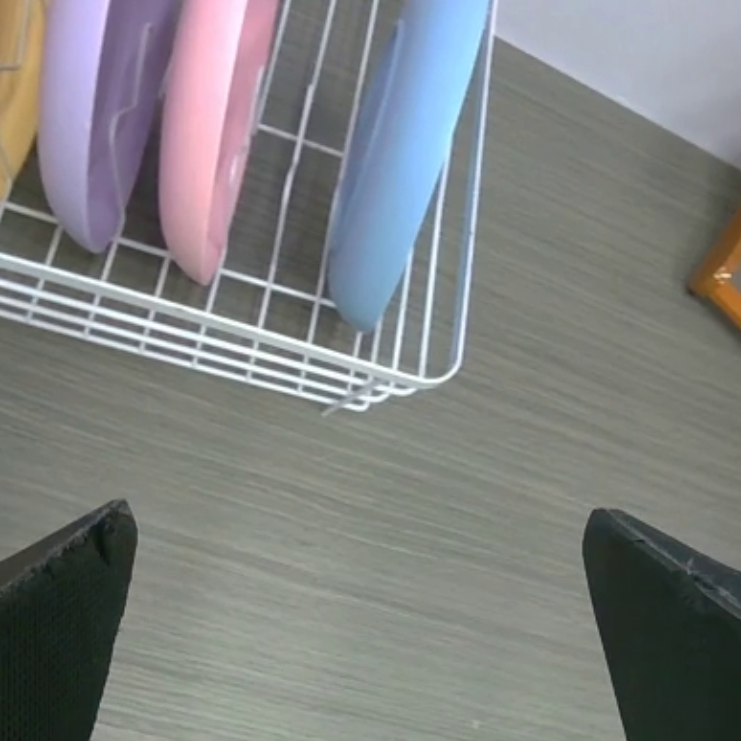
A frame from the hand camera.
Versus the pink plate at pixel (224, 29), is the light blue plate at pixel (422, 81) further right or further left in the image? right
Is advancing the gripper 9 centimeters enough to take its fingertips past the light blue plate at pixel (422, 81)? no
